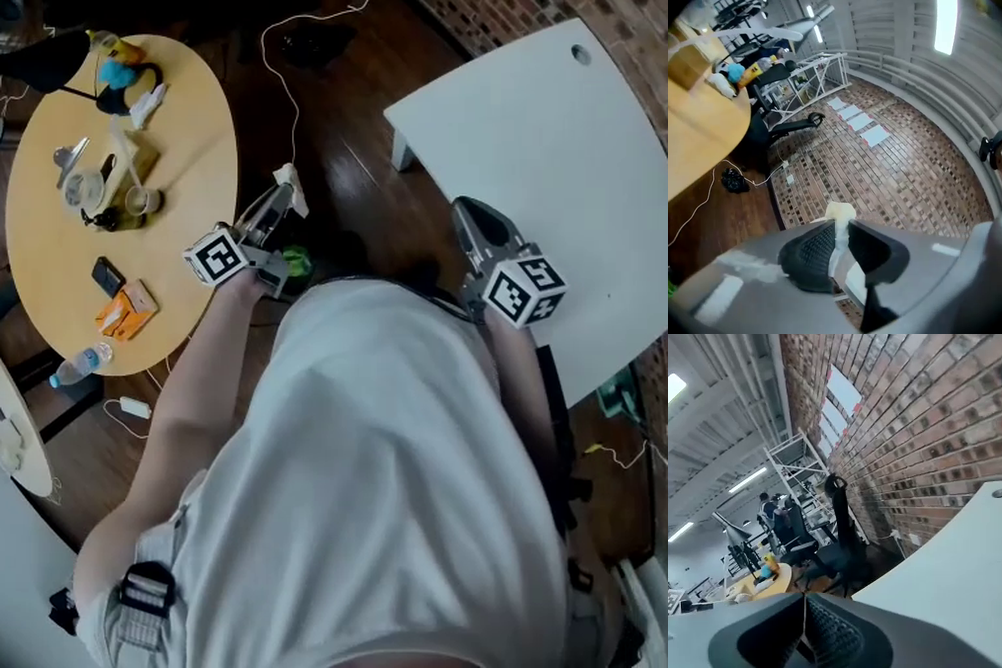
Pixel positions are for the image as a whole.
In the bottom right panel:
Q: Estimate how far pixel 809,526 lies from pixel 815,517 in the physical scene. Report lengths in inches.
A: 8.2
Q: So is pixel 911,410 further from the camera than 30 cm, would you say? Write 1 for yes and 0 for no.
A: 1
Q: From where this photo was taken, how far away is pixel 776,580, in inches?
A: 26.7
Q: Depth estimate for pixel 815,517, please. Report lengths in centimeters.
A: 220.0
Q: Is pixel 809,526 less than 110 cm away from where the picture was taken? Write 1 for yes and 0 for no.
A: 0
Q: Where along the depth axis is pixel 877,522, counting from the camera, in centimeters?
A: 156.7
